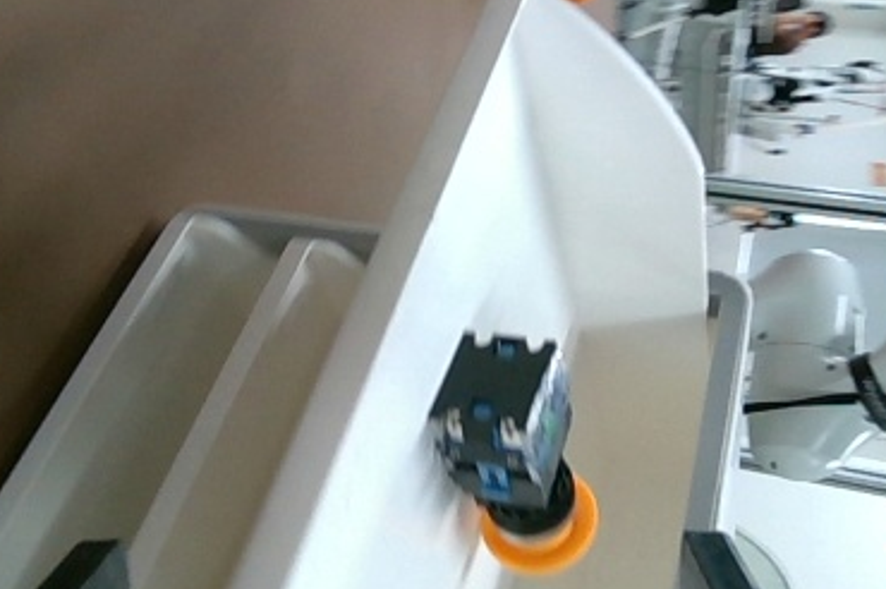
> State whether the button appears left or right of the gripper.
right
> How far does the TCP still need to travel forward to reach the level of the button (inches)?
3.5
